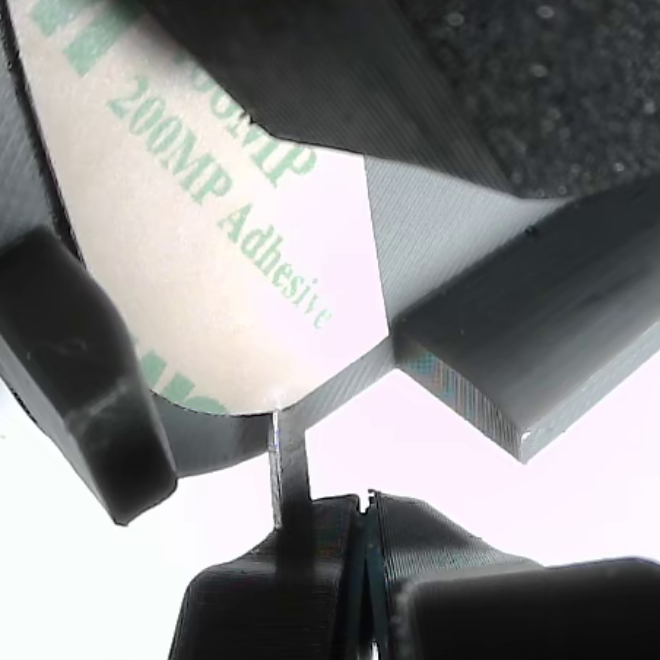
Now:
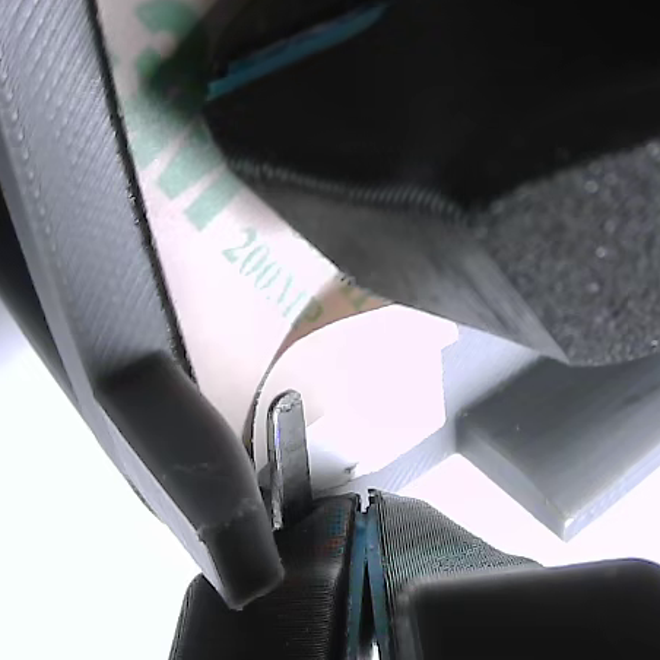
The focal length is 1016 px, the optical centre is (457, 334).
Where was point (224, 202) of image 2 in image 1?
[110, 40]
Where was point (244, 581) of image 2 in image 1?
[128, 487]
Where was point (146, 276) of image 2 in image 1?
[22, 133]
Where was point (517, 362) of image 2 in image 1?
[462, 257]
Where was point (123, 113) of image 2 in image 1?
out of view
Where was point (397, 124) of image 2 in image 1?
out of view
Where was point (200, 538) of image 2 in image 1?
[68, 429]
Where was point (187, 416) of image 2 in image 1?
[62, 290]
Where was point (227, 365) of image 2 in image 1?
[119, 246]
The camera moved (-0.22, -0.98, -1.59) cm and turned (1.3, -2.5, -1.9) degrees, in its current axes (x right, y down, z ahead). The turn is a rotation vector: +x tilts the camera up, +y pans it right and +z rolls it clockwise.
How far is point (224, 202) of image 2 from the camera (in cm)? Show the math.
Match in image 1: (110, 40)
Lens distortion: too large to triangulate
Depth ≈ 8.7 cm
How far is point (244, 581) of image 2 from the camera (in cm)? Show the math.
Match in image 1: (128, 487)
Lens distortion: too large to triangulate
Depth ≈ 8.3 cm
